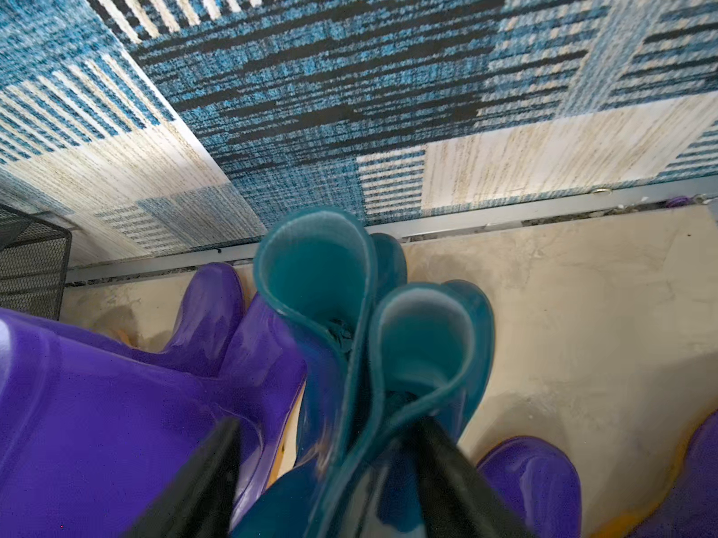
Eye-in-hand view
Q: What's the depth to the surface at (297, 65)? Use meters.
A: Approximately 0.221 meters.
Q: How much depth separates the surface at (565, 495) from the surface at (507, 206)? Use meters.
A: Approximately 0.143 meters.
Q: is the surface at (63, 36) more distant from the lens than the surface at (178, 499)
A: Yes.
